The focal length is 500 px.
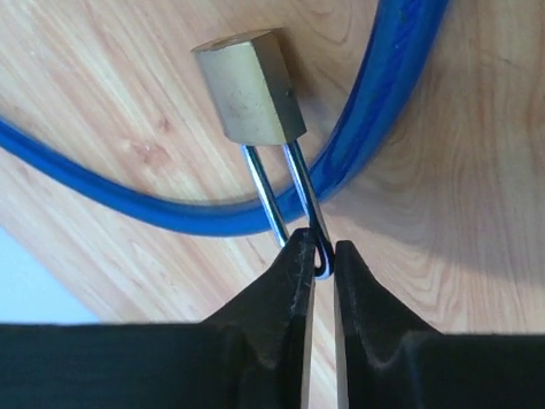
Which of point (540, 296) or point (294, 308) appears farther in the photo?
point (540, 296)

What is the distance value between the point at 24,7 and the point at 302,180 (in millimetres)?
130

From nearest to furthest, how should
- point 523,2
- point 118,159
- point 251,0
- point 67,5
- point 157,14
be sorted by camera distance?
point 523,2
point 251,0
point 157,14
point 67,5
point 118,159

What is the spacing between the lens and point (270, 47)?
0.115 m

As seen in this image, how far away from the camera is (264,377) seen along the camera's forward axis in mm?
47

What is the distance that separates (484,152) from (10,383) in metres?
0.101

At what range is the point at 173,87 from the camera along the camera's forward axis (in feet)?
0.545

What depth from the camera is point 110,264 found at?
1.342 ft

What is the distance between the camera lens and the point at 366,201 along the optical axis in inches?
5.84

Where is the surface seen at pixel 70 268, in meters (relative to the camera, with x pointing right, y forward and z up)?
(-0.200, 0.522, -0.063)

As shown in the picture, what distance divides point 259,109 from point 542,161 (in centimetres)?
6.5

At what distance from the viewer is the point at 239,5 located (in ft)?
0.396

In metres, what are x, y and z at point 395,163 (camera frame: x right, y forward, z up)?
(0.033, 0.129, 0.011)

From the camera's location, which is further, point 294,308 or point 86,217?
point 86,217

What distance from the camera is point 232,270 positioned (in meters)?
0.260

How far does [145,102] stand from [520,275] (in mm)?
139

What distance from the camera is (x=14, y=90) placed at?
0.834 feet

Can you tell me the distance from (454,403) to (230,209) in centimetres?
17.3

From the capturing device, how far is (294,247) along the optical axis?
0.127 meters

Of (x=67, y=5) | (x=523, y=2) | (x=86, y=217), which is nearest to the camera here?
(x=523, y=2)

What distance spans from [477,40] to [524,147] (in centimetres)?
2.7

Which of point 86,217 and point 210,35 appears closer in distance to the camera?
point 210,35

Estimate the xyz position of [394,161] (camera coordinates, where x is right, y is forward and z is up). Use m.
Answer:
(0.032, 0.128, 0.011)
